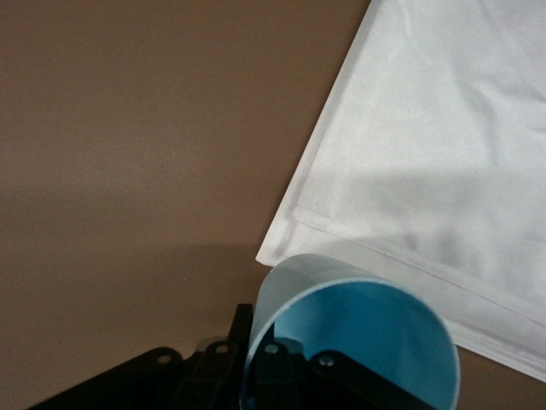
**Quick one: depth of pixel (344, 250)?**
24.3 centimeters

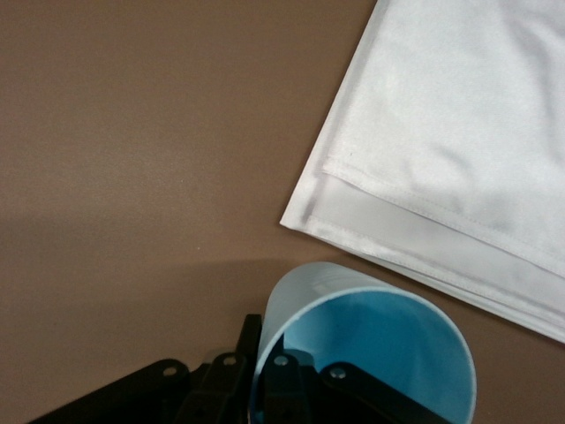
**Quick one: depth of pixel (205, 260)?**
22.4 centimeters

